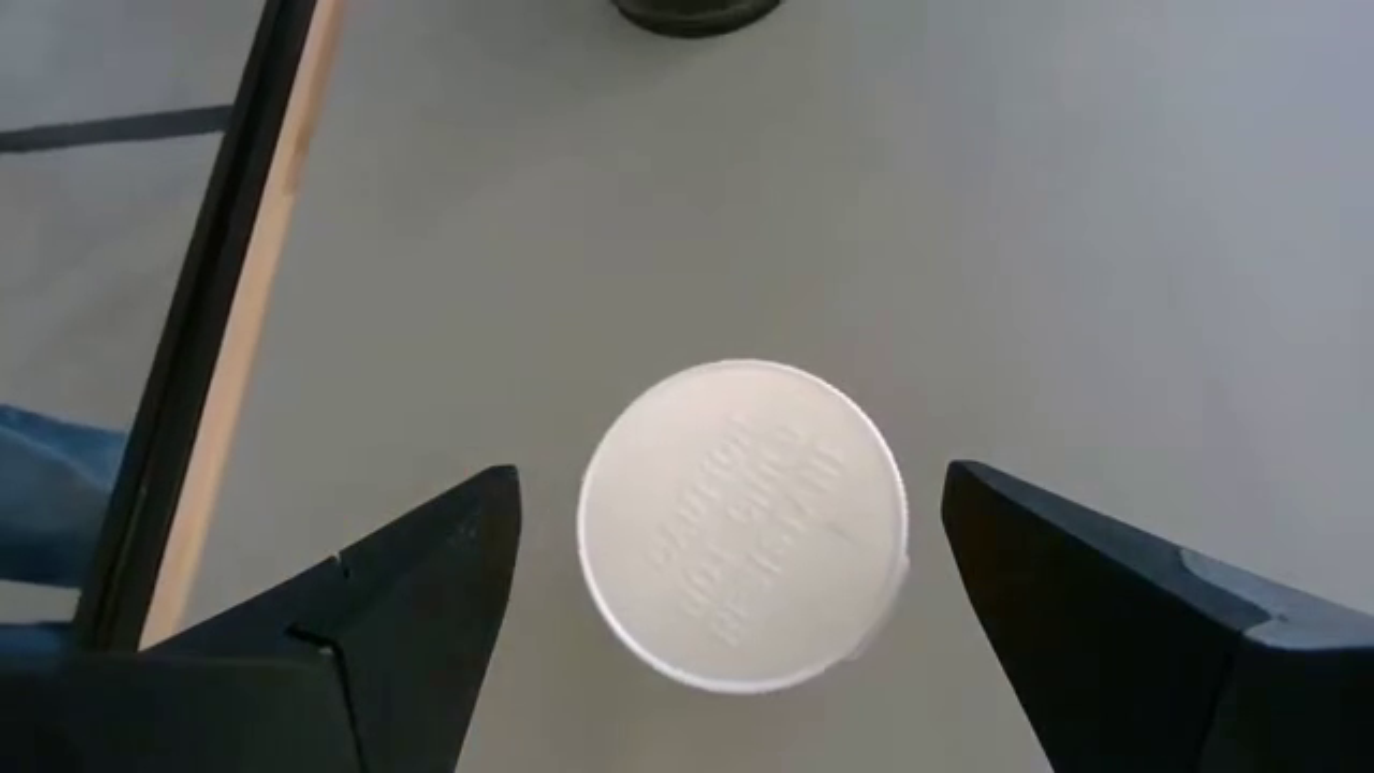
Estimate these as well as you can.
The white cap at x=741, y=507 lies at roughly 9.3 centimetres from the camera.
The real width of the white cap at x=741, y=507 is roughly 4.3 centimetres.
